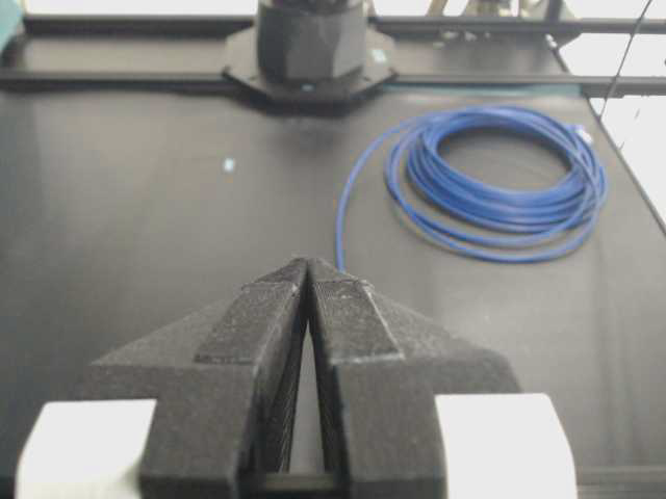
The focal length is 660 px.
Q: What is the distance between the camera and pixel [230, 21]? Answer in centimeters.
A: Close to 75.2 centimeters.
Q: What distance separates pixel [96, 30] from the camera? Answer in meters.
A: 0.759 meters from the camera.
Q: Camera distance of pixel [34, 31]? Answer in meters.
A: The camera is 0.757 meters from pixel [34, 31].
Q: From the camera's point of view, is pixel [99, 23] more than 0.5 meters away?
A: yes
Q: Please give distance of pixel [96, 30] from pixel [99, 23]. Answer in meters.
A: It comes to 0.009 meters.
